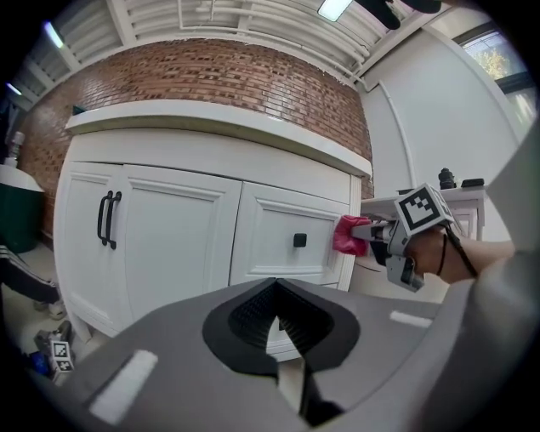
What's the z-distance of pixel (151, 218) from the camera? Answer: 20.7 cm.
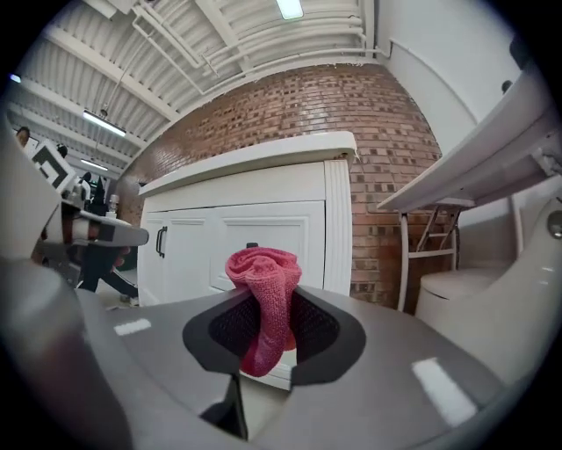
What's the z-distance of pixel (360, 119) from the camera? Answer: 70.9 cm.
